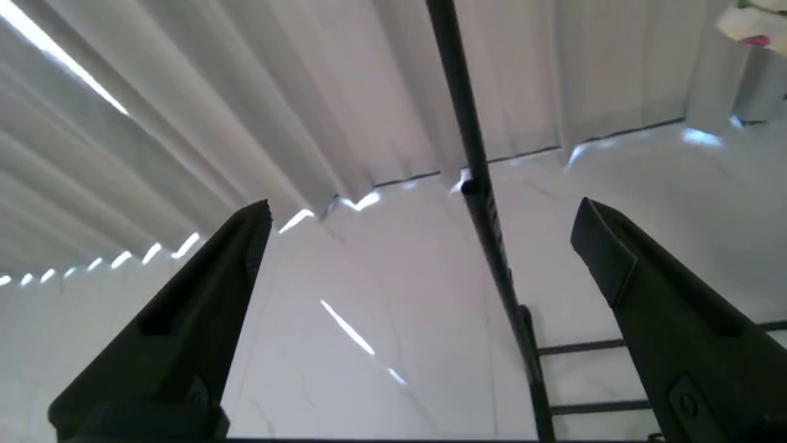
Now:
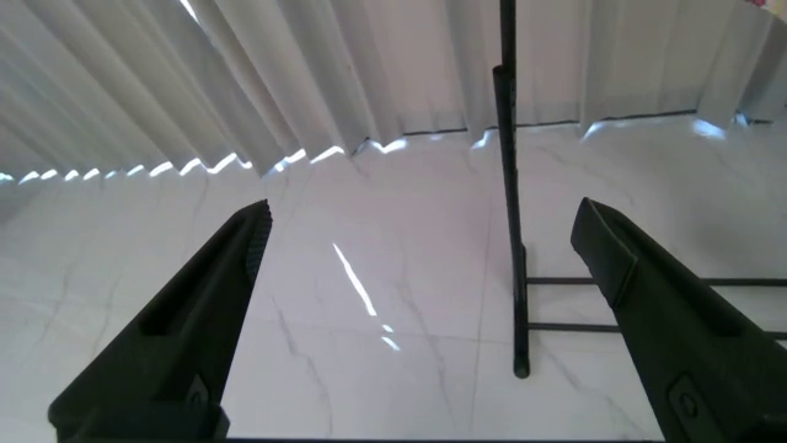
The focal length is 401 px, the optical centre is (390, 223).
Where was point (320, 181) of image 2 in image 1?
[292, 253]
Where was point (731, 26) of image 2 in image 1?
[708, 29]
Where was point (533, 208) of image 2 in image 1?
[528, 257]
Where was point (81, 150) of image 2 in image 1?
[30, 254]
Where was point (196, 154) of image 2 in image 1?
[155, 240]
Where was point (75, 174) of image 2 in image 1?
[30, 277]
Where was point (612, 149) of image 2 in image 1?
[602, 174]
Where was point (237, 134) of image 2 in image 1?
[193, 217]
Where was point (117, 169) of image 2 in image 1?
[76, 265]
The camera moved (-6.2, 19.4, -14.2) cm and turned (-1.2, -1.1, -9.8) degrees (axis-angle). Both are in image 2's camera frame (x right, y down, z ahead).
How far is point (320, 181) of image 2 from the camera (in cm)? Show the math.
Same point in image 1: (292, 253)
Lens distortion: small
Without the rotation = (292, 253) rotated by (1.2, 1.1, 9.8) degrees = (297, 228)
Disparity in y = 228 - 181 = 47 px
Pixels from centre = 228 - 223 = 5 px
Depth = (focal length · move down - pixels from centre · move ahead) / disparity = (401 · 19.4 - 5 · (-14.2)) / 47 = (7779.4 - (-71)) / 47 = 7850.4 / 47 = 167.0 cm
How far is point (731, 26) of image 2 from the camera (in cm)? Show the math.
Same point in image 1: (708, 29)
Lens distortion: small
Without the rotation = (708, 29) rotated by (1.2, 1.1, 9.8) degrees = (754, 75)
Disparity in y = 75 - 26 = 49 px
Pixels from centre = 75 - 223 = -148 px
Depth = (focal length · move down - pixels from centre · move ahead) / disparity = (401 · 19.4 - (-148) · (-14.2)) / 49 = (7779.4 - 2101.6) / 49 = 5677.8 / 49 = 115.9 cm
